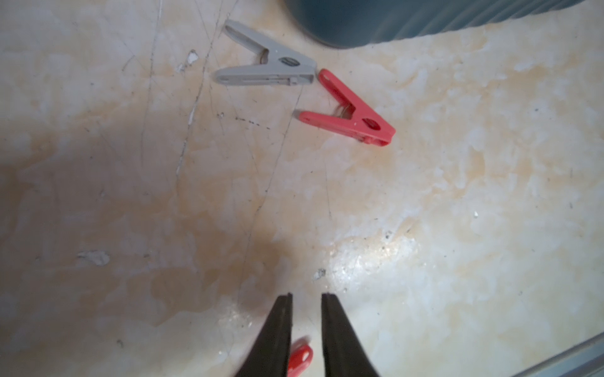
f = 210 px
How much space is there between your fingertips and the red clothespin @ column 366, row 126? Round it. Reply in plain English.
Roughly 9 cm.
Estimate how far from the lens the grey clothespin @ column 284, row 67 is. Round it. Reply in plain English.
Roughly 12 cm.
how far left or right do the fingers have to go to be in line with the grey clothespin @ column 284, row 67
Round it. Reply in plain English.
That's 1 cm to the left.
